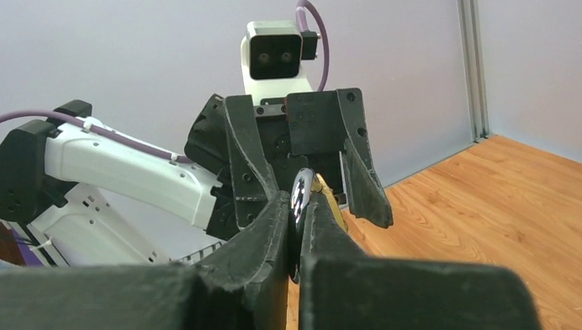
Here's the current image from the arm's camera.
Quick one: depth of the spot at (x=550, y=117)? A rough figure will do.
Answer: 0.73 m
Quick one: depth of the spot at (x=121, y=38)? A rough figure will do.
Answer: 0.65 m
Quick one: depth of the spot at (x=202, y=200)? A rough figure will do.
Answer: 0.38 m
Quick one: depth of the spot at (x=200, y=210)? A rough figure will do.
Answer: 0.39 m
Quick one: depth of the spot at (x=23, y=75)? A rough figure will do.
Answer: 0.63 m
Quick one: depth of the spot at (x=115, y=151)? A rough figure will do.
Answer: 0.38 m
